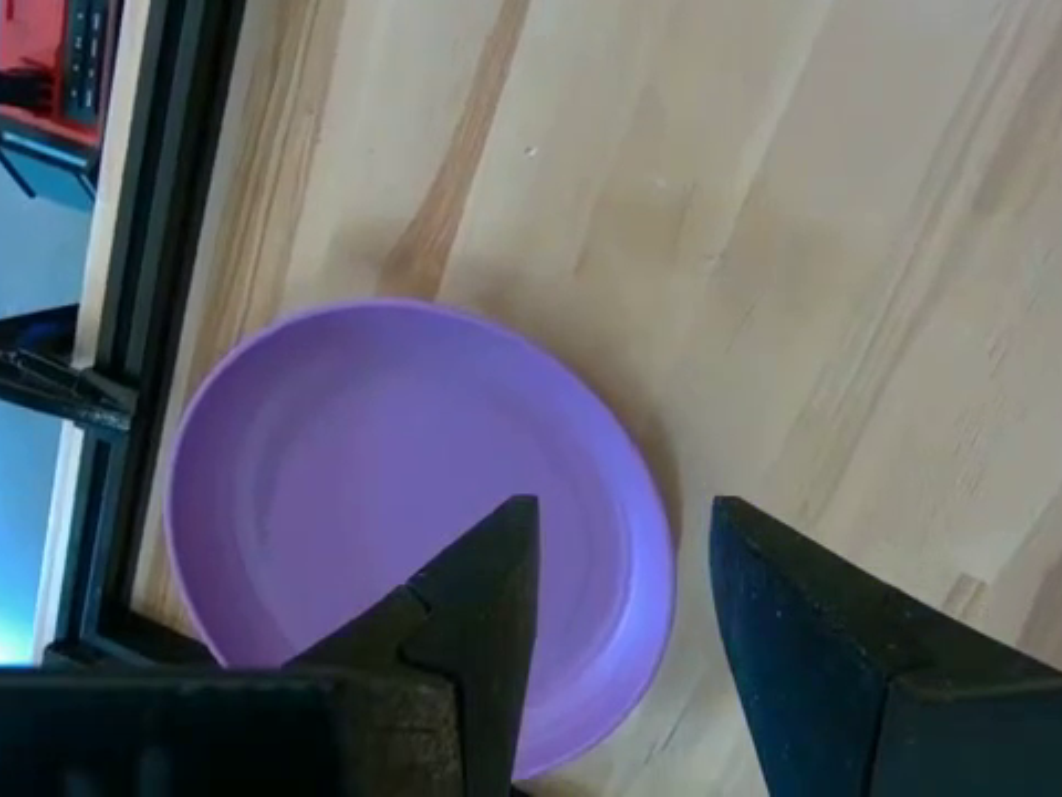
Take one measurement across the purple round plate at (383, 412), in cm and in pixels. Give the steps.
Real size ≈ 19.1 cm
Opposite edges: (181, 425), (669, 612)
Size in pixels = √((669 - 181)² + (612 - 425)²) = 523 px
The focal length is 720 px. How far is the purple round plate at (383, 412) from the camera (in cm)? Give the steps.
Depth = focal length × real size / size in pixels = 720 × 19.1 / 523 = 26.3 cm
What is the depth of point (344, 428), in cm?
27.9
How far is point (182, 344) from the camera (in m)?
0.285
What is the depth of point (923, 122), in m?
0.218
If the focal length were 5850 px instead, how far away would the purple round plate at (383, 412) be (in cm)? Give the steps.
Depth = focal length × real size / size in pixels = 5850 × 19.1 / 523 = 213.6 cm
